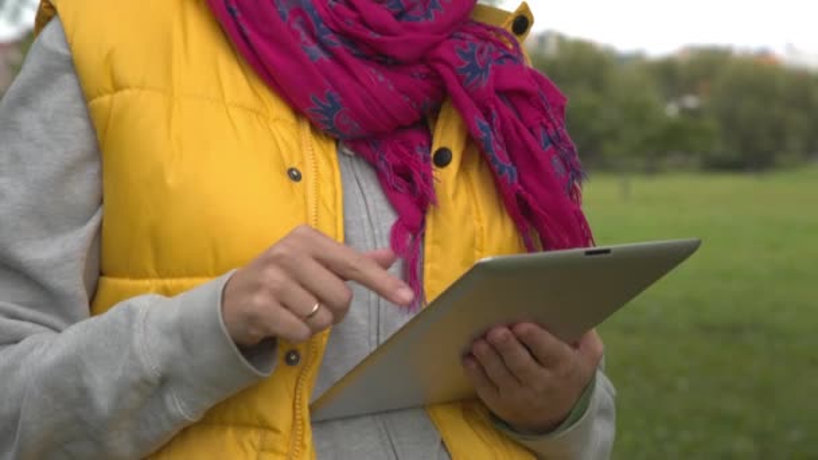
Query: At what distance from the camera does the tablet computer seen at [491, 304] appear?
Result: approx. 987 mm
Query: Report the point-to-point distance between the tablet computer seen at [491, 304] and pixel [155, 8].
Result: approx. 318 mm
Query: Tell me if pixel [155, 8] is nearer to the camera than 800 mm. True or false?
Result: false
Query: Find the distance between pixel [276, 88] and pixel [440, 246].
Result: approx. 162 mm
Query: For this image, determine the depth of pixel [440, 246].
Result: approx. 1114 mm
